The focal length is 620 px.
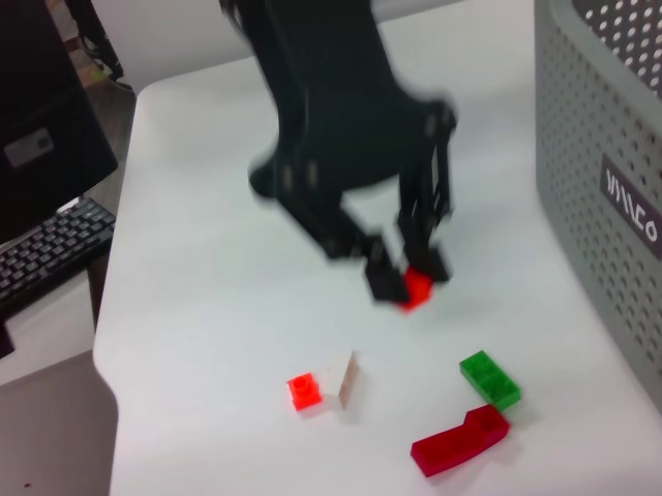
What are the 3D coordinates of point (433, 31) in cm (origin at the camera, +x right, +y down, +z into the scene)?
(10.0, -22.8, 65.3)

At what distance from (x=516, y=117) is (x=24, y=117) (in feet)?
1.64

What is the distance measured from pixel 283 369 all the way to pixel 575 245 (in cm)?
18.3

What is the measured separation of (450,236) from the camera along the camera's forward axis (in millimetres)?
427

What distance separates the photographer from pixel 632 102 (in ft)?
0.78

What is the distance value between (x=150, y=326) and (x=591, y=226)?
282mm

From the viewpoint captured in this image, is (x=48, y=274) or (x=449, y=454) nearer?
(x=449, y=454)

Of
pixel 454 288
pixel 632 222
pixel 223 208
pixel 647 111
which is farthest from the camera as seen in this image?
pixel 223 208

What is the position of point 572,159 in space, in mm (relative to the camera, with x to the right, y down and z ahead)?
(124, -49, 332)

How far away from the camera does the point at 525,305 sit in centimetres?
37.1

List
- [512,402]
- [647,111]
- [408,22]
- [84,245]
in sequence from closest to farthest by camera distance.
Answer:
[647,111], [512,402], [408,22], [84,245]

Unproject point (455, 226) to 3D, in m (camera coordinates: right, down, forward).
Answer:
(0.082, -0.017, 0.433)

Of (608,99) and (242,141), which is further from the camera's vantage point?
(242,141)

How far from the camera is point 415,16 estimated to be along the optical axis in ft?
2.26

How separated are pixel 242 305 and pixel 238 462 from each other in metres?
0.12

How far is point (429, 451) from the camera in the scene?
30.6 cm

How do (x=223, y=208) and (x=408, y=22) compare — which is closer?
(x=223, y=208)

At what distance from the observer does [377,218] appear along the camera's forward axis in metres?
0.46

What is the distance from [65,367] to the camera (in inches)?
27.60

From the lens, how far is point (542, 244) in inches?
15.89

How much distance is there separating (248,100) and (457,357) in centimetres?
37.7

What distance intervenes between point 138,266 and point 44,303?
35.8 centimetres

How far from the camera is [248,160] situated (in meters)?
0.55
